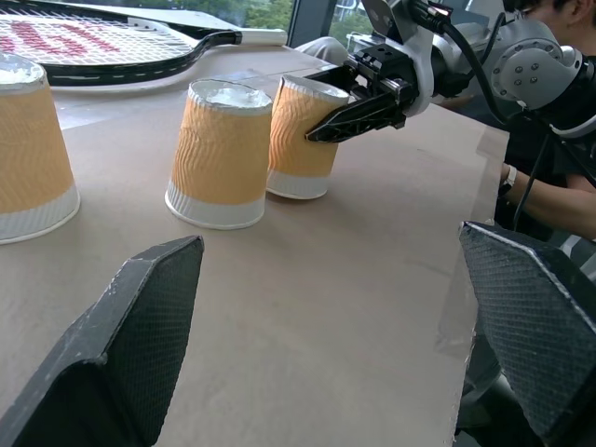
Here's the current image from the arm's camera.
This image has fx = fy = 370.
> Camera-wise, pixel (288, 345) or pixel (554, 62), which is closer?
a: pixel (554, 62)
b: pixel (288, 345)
b: pixel (288, 345)
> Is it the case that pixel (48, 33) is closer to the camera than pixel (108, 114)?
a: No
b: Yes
a: No
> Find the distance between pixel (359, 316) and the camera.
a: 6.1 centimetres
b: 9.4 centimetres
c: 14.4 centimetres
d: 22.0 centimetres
d: 22.0 centimetres
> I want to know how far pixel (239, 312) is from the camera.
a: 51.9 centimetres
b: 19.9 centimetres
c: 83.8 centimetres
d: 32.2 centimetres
b: 19.9 centimetres
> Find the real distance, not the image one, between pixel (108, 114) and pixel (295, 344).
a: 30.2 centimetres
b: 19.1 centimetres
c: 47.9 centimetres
a: 30.2 centimetres
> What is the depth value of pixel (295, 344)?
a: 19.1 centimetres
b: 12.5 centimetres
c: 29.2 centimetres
a: 19.1 centimetres
